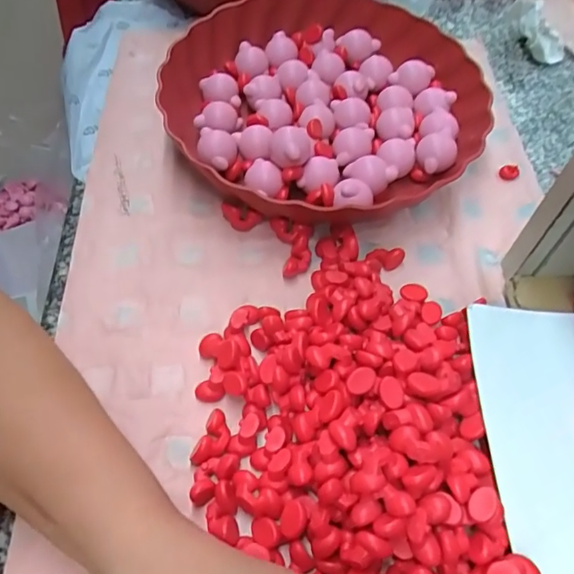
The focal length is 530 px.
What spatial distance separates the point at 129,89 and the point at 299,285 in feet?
0.791

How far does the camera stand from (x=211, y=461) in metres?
0.286

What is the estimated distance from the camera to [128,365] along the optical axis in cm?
32.3

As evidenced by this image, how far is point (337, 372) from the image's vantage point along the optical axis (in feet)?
0.966

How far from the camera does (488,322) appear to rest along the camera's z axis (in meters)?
0.316

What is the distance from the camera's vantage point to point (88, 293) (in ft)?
1.130

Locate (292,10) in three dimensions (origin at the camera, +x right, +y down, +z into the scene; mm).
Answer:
(5, -236, 449)

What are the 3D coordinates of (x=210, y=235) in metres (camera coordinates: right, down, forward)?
(-0.055, -0.037, 0.376)

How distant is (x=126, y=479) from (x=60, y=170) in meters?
1.072

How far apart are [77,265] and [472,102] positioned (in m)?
0.316

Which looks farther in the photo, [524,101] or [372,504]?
[524,101]

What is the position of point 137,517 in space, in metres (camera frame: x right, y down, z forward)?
(-0.057, 0.088, 0.202)

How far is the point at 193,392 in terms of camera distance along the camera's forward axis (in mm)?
312

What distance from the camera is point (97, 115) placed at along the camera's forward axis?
0.433 meters

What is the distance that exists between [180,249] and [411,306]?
0.162 meters

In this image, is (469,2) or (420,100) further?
(469,2)

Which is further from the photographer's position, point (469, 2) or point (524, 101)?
point (469, 2)

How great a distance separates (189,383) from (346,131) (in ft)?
0.710

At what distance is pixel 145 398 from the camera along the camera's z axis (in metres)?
0.312

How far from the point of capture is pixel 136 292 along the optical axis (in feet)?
1.140

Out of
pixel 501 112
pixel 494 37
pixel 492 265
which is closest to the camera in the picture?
pixel 492 265

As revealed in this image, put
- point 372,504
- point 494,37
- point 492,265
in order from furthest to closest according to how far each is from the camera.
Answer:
point 494,37 > point 492,265 > point 372,504

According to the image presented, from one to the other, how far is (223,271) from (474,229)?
0.600 ft
